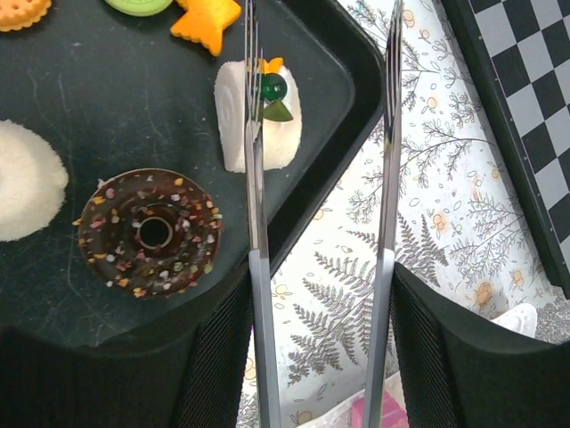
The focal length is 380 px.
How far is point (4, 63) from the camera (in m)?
0.19
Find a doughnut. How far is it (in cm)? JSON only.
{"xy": [9, 176], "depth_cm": 16.6}
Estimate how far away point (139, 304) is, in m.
0.21
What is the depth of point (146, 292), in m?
0.19
